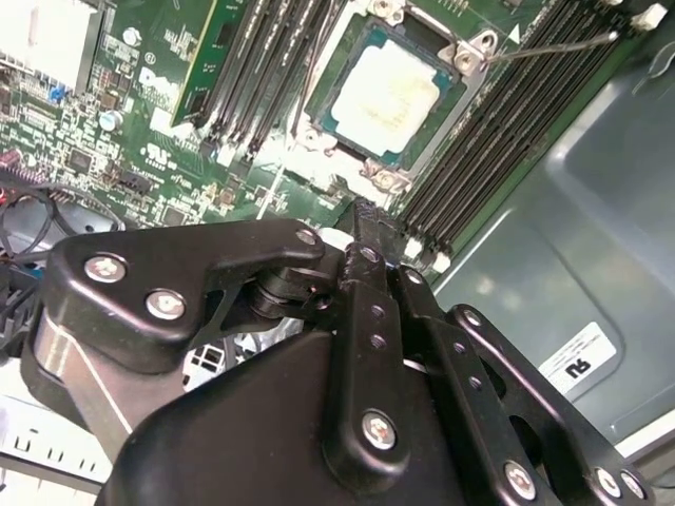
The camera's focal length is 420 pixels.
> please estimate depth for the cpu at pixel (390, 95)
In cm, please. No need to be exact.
Its depth is about 20 cm.
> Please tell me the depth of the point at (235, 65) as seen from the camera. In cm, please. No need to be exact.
20 cm from the camera.
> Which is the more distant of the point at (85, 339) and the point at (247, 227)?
The point at (247, 227) is deeper.
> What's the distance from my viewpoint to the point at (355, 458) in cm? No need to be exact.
It's about 6 cm away.
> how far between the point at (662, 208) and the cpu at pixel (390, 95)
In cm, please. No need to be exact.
12 cm
